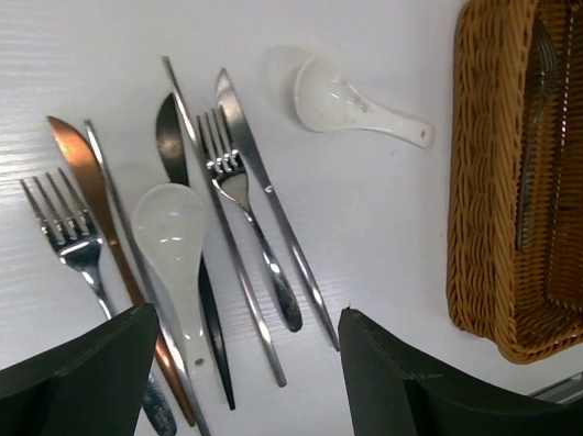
### Turning the picture a quarter turn clockwise, is the copper knife at column 77, row 153 then above or below the white ceramic spoon at column 167, row 216? Answer in JSON.
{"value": "above"}

### Of the gripper's right or left sides in the wrist camera view, which one lacks the copper knife at column 77, row 153? Answer in JSON.
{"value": "right"}

### In which direction, rightward or leftward from the camera, would a sideways sweep of the white ceramic spoon at column 167, row 216 bring it into contact with the fork at column 75, row 238? Answer in JSON.
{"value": "leftward"}

### Does a rightward nudge carry the fork at column 75, row 238 away from the centre or toward the centre of the image? Answer in JSON.
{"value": "toward the centre"}

